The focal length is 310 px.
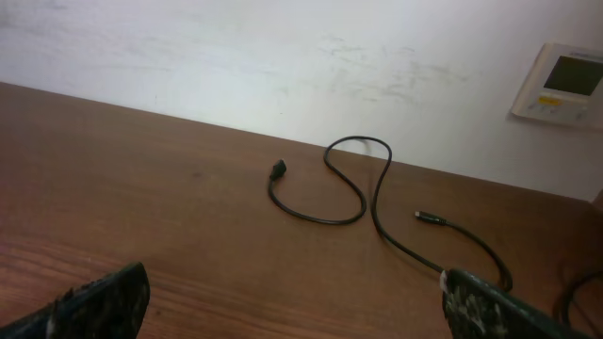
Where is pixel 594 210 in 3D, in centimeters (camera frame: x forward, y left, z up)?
(58.6, -57.0, -8.0)

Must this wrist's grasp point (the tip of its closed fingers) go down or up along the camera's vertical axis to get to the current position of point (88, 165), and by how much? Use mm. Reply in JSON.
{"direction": "up", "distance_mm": 40}

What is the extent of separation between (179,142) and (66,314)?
0.515 m

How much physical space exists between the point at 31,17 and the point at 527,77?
0.928m

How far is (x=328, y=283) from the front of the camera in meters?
0.321

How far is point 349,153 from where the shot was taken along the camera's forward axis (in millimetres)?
627

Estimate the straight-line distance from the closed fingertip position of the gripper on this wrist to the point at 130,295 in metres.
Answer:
0.047

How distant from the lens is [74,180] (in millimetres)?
401

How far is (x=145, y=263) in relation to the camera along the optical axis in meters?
0.306

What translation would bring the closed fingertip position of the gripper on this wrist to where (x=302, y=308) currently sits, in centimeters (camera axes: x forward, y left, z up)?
(19.6, -0.4, -9.8)

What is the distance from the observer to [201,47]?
57.4cm

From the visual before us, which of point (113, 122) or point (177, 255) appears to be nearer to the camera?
point (177, 255)

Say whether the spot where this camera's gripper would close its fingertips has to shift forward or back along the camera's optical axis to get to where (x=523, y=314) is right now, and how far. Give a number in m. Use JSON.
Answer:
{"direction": "back", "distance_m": 0.031}

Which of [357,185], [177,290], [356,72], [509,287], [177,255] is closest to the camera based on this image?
[177,290]

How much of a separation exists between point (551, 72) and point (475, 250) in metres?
0.343

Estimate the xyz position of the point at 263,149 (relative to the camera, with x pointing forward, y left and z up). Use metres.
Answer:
(0.575, 0.066, 0.037)

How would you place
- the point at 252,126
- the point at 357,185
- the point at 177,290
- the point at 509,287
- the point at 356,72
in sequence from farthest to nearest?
the point at 252,126, the point at 356,72, the point at 357,185, the point at 509,287, the point at 177,290

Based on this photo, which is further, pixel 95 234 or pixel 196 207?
pixel 196 207

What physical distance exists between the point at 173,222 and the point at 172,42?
0.381 metres

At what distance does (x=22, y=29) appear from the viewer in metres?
0.601

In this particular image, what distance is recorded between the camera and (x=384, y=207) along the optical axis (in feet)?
1.540

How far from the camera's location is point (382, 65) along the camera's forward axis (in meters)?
0.550

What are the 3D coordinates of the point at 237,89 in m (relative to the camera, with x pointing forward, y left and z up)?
(0.603, 0.120, 0.156)

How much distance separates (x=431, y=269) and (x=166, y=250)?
12.06 inches

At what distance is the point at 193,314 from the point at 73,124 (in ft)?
1.494

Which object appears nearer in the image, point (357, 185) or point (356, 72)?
point (357, 185)

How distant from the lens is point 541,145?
0.579 m
